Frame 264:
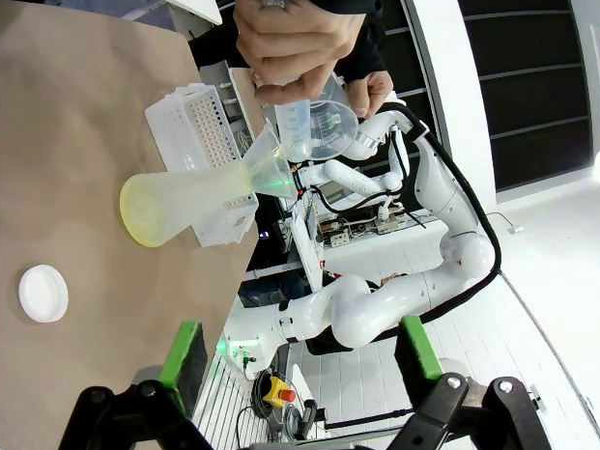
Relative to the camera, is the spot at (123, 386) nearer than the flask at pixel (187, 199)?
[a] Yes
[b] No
[a] Yes
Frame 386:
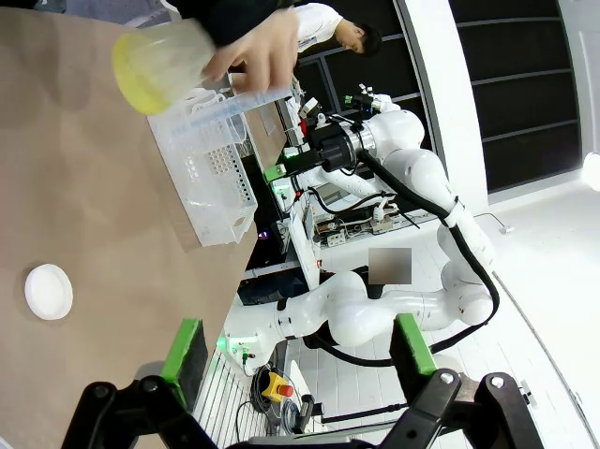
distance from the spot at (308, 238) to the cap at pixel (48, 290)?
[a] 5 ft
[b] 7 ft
[b] 7 ft
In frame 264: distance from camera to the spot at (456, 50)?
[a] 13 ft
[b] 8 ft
[a] 13 ft
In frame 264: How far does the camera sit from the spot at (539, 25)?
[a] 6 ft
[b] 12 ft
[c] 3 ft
[b] 12 ft
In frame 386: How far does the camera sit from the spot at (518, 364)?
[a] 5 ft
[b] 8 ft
[b] 8 ft
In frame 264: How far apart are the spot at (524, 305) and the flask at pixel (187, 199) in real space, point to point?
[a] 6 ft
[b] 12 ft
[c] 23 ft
[b] 12 ft
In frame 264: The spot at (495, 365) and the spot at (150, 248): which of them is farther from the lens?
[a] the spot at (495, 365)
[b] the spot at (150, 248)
[a] the spot at (495, 365)
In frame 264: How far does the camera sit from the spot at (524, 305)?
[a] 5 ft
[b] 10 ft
[b] 10 ft
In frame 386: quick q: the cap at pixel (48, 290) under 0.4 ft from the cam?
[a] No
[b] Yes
[a] No
